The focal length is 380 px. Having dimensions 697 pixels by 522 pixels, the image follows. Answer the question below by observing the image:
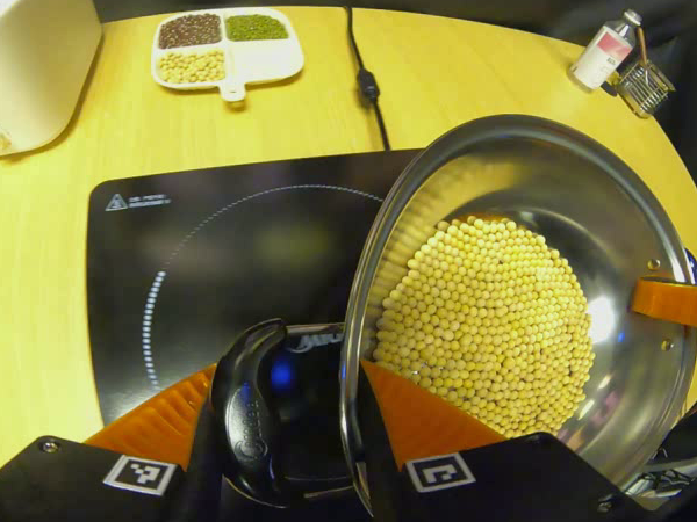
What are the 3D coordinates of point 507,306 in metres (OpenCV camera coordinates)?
(0.091, 0.032, 0.199)

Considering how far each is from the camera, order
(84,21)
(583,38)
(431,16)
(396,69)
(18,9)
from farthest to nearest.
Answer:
(583,38) → (431,16) → (396,69) → (84,21) → (18,9)

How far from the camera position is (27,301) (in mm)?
194

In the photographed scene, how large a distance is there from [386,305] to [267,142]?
19.3cm

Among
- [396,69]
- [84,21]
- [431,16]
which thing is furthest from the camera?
[431,16]

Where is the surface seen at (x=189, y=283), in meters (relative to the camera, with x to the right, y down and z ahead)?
(-0.089, 0.017, 0.197)

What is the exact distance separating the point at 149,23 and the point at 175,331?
0.405 metres

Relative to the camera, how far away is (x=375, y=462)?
0.277ft

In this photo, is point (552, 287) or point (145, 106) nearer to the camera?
point (552, 287)

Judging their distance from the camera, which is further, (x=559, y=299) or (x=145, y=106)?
(x=145, y=106)

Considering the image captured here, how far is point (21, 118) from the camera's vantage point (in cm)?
18.4

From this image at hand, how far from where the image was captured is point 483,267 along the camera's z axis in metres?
0.203

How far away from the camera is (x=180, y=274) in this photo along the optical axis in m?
0.197

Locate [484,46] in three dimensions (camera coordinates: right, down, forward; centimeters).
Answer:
(21.4, -33.6, 42.8)

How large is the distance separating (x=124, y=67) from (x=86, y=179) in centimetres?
15.7

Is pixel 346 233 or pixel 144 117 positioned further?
pixel 144 117

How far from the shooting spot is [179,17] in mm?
303

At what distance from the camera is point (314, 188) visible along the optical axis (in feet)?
0.776

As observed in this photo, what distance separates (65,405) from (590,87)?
76.7cm

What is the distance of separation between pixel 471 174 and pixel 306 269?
0.111 meters

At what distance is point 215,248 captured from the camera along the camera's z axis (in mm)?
207

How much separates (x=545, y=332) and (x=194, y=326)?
204 mm

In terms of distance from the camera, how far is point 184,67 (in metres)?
0.284
